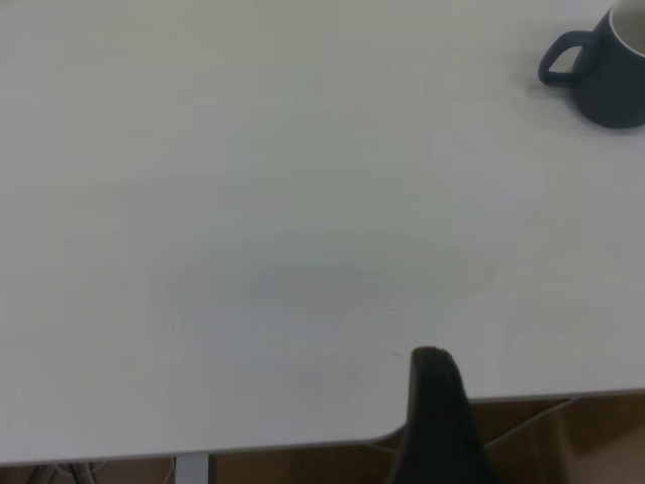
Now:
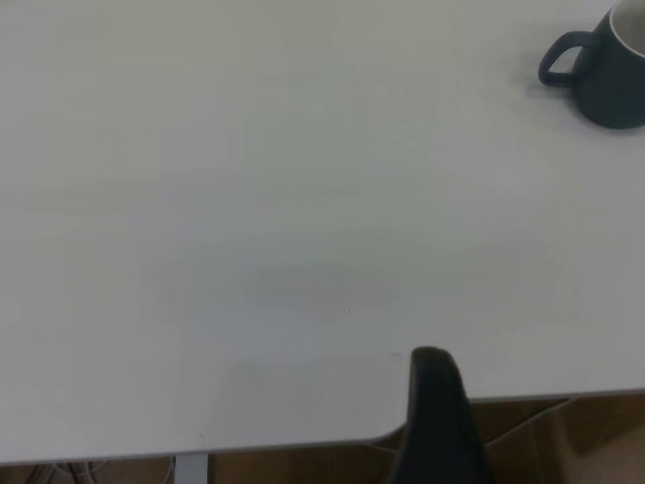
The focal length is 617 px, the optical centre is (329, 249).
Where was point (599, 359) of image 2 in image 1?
[598, 359]
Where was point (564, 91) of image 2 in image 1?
[564, 91]
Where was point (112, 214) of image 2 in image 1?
[111, 215]
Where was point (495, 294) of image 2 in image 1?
[495, 295]
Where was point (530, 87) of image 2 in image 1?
[530, 87]
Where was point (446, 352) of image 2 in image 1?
[446, 352]
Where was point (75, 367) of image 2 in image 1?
[73, 367]
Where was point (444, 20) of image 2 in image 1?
[444, 20]
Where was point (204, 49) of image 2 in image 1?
[203, 48]
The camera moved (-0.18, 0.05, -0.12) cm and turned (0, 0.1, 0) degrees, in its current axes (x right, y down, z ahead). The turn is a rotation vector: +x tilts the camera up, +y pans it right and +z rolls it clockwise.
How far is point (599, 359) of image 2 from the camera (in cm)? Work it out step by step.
Match in image 1: (598, 359)
Lens distortion: small
Without the rotation = (598, 359) rotated by (0, -0.1, 0) degrees = (597, 359)
Parallax in x = 597 - 599 = -2 px, too small to triangulate
Depth ≈ 47.8 cm
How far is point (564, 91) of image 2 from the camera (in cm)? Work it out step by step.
Match in image 1: (564, 91)
Lens distortion: small
Without the rotation = (564, 91) rotated by (0, -0.1, 0) degrees = (563, 91)
Parallax in x = 563 - 564 = -1 px, too small to triangulate
Depth ≈ 58.9 cm
